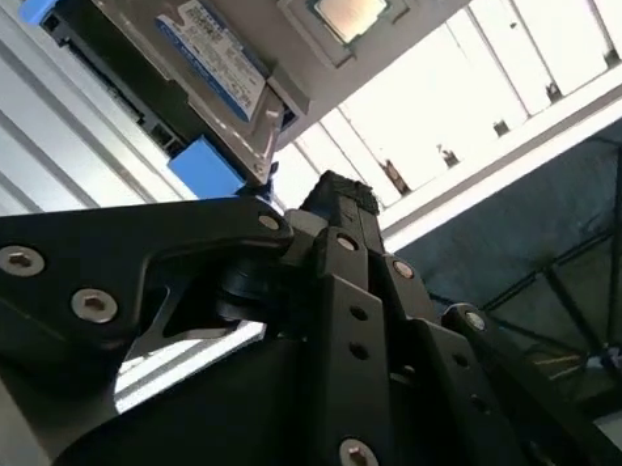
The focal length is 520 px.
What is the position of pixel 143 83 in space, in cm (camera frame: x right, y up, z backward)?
(-6.4, 5.7, -19.6)

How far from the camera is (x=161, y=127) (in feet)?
0.67

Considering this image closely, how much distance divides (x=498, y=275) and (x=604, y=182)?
35.0cm

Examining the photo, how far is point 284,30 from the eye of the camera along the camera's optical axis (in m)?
0.32

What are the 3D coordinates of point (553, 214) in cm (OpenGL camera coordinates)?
(61.6, 4.8, -131.7)

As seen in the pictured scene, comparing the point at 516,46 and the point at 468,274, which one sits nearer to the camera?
the point at 516,46

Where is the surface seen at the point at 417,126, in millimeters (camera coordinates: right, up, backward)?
(74, 74, -362)

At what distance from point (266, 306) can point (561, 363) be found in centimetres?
166.2

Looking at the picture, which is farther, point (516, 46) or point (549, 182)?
point (549, 182)

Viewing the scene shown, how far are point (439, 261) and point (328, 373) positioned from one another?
1359 millimetres

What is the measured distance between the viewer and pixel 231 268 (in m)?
0.11

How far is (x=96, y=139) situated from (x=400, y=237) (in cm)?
23.7

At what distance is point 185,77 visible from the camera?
206 mm

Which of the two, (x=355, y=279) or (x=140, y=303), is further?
(x=355, y=279)

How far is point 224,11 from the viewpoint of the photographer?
0.32 m

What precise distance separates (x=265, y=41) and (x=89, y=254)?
0.893 feet

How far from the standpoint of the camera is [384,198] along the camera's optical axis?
1.280 feet

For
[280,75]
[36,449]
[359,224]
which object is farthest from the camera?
[280,75]

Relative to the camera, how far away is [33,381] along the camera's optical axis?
0.07m

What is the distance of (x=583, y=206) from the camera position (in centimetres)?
130.4

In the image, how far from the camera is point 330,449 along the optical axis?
0.215ft

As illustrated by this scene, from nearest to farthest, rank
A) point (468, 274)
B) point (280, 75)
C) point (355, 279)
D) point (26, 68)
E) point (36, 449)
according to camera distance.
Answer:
point (36, 449) → point (355, 279) → point (280, 75) → point (26, 68) → point (468, 274)

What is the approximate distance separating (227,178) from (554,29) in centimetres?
24.8
